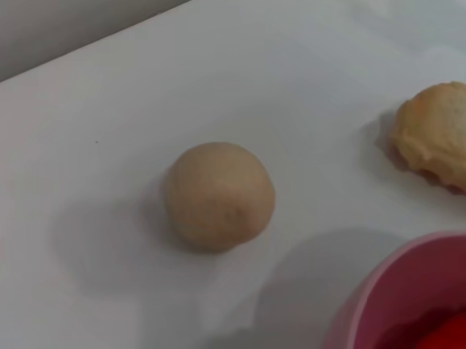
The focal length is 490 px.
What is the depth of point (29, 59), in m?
0.37
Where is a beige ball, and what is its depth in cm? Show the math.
Pixel: (220, 196)
Opposite edges: (193, 147), (241, 243)
Size in the image = sqrt((241 - 193)^2 + (243 - 147)^2) = 107 px
Physical size ≈ 5.8 cm
Distance = focal length * physical size / size in the image = 490 * 5.8 / 107 = 26.6 cm
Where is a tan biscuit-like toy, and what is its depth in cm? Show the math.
Pixel: (438, 135)
Opposite edges: (428, 88), (428, 181)
Size in the image = 181 - 88 = 93 px
Physical size ≈ 5.9 cm
Distance = focal length * physical size / size in the image = 490 * 5.9 / 93 = 31.1 cm
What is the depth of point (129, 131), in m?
0.32
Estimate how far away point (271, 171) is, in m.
0.31
